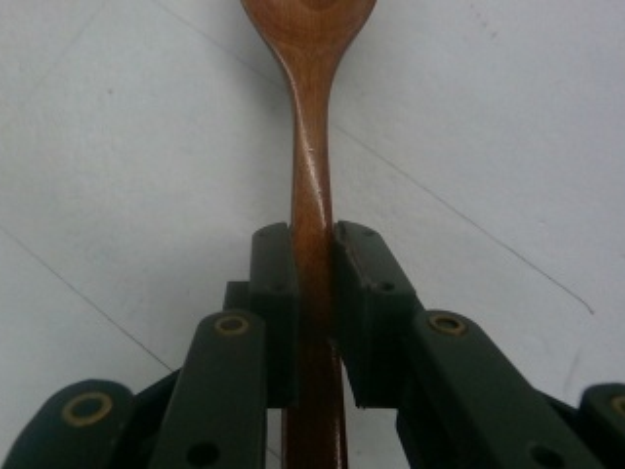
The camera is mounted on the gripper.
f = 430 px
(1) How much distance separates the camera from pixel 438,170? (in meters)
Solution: 0.141
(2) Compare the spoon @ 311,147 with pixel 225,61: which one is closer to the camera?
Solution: spoon @ 311,147
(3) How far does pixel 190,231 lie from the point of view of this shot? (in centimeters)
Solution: 13.5
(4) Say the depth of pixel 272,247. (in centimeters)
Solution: 9.0
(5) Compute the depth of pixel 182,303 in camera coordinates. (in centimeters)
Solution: 13.3
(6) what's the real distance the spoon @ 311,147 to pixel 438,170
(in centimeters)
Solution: 5.8
